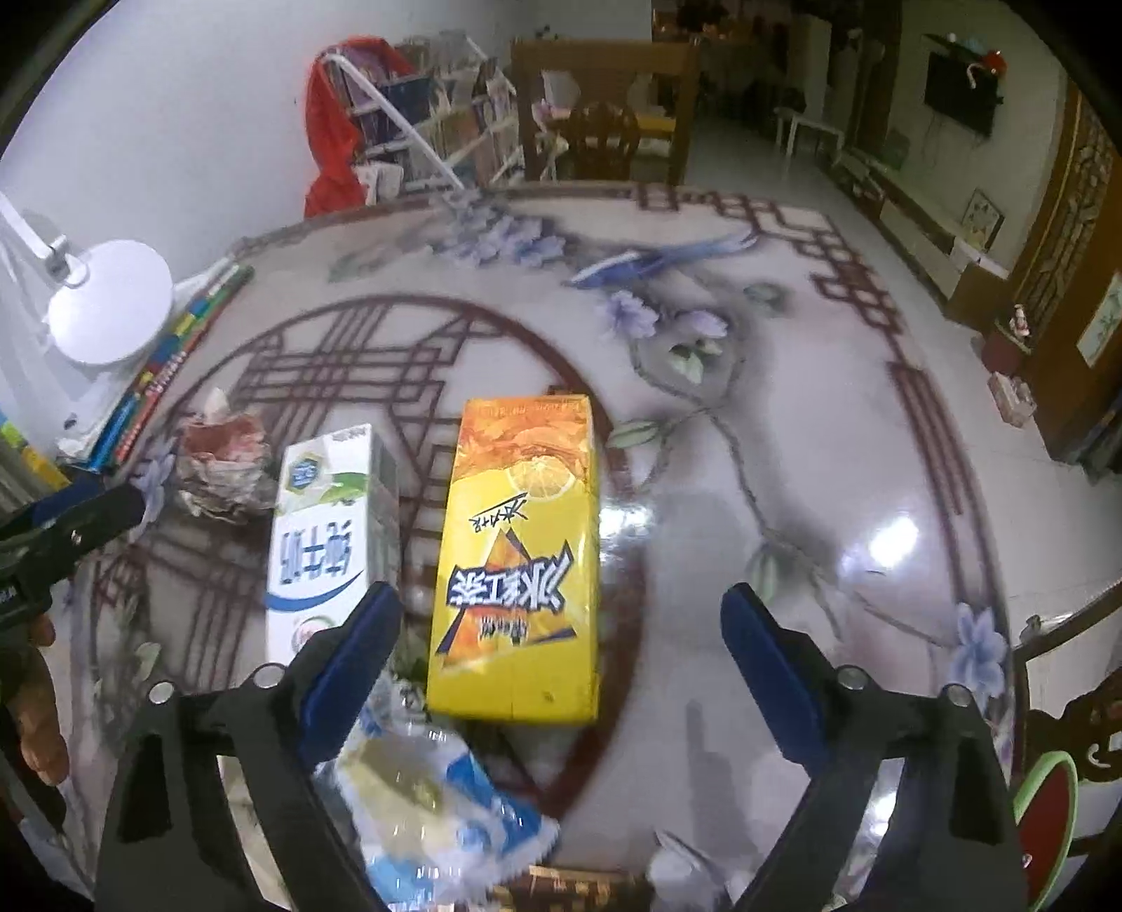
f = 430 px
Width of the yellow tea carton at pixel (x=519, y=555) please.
About 5.8 cm across.
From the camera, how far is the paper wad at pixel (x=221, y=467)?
Looks like 17.5 cm.
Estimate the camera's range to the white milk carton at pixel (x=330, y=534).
15.8 cm.
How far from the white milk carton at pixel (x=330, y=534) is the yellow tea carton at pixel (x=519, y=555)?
approx 8.0 cm
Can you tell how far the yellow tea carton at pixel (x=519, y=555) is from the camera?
Depth: 15.0 cm.
